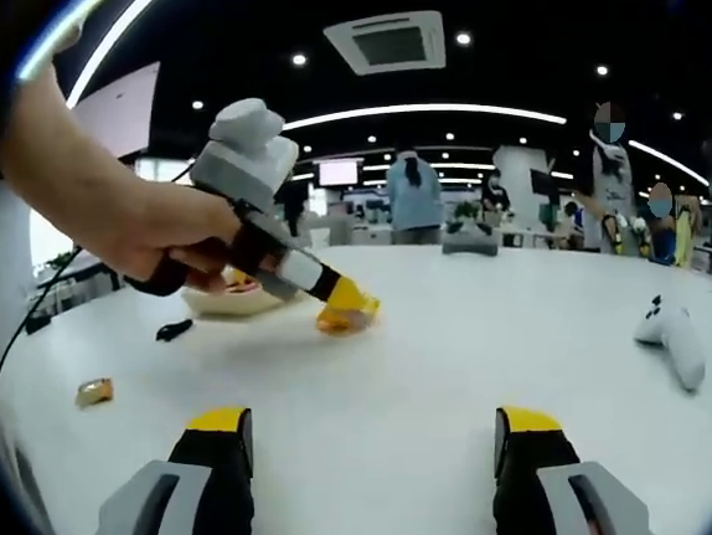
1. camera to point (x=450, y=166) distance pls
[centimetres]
Approximately 529.3 centimetres.
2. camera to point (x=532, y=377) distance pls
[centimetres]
Approximately 13.8 centimetres.
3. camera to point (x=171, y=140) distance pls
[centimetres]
Approximately 339.9 centimetres.
